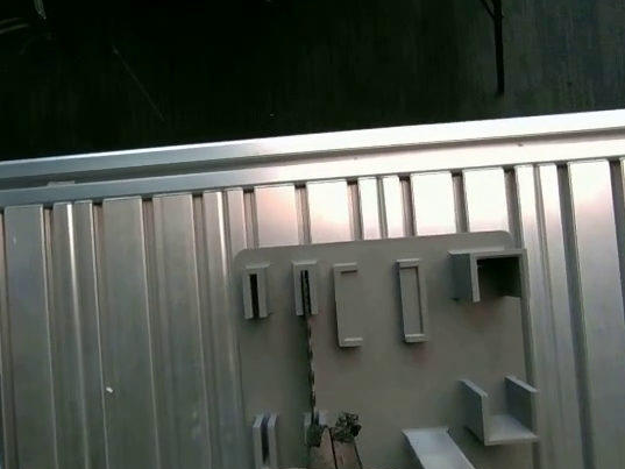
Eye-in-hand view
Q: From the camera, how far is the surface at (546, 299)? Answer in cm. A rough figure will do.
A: The camera sees the surface at (546, 299) at a depth of 35 cm.
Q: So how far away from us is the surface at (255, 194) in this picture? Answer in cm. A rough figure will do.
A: The surface at (255, 194) appears at a camera distance of 35 cm.
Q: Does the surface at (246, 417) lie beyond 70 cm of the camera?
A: No.
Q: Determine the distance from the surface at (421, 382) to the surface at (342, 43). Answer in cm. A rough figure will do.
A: Going straight from the surface at (421, 382) to the surface at (342, 43) covers 105 cm.
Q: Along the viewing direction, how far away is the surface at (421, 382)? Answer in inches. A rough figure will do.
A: Along the camera's viewing axis, the surface at (421, 382) is 13 in out.
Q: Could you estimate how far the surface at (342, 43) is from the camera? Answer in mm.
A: The depth of the surface at (342, 43) is 1197 mm.
